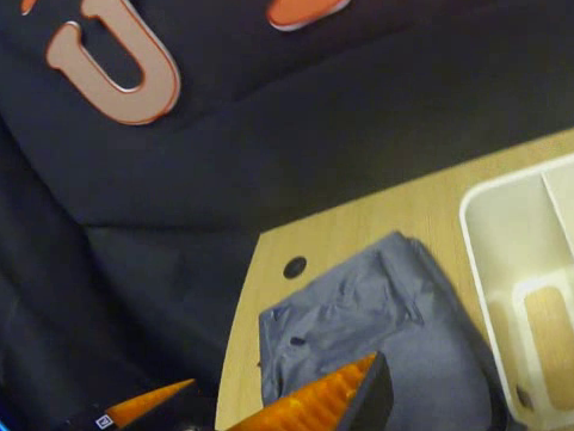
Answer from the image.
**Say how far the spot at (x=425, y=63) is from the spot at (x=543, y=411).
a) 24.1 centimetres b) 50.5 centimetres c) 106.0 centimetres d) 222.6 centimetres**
b

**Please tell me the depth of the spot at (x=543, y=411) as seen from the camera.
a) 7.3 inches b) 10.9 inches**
b

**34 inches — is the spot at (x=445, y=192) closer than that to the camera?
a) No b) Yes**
b

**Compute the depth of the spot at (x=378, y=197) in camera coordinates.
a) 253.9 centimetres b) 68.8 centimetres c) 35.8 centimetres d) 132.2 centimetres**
b

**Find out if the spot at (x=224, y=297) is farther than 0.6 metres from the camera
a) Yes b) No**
a

